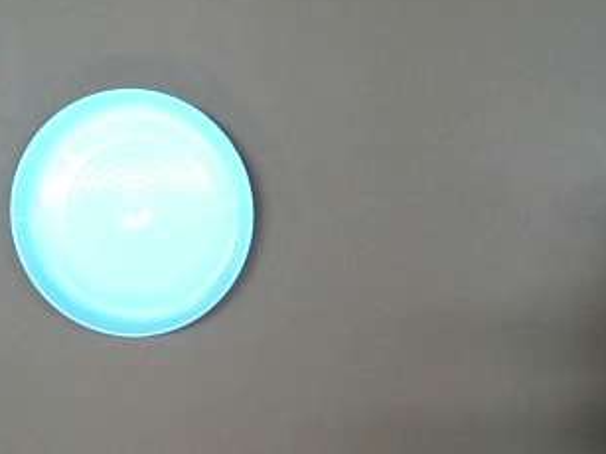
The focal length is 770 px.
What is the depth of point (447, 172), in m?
0.582
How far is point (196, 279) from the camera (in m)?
0.592
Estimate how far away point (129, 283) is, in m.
0.595
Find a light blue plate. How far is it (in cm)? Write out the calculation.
Location: (131, 200)
Opposite edges: (44, 124), (219, 299)
Size in pixels = sqrt((219 - 44)^2 + (299 - 124)^2) = 247 px
Actual size: about 18.5 cm
Depth = focal length * actual size / size in pixels = 770 * 18.5 / 247 = 57.7 cm
